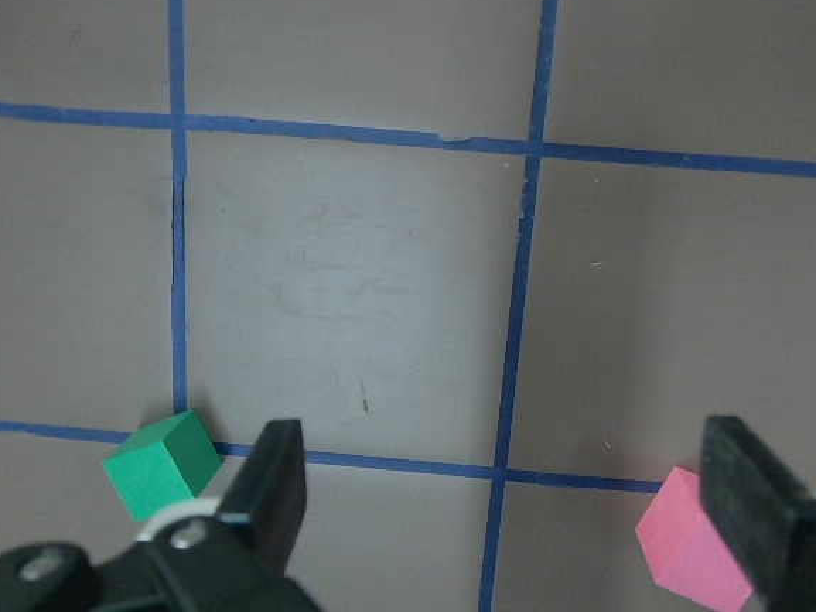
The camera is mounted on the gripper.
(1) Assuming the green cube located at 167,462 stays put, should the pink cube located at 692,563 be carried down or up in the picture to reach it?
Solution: up
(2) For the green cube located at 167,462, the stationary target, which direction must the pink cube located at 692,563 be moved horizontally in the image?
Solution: left
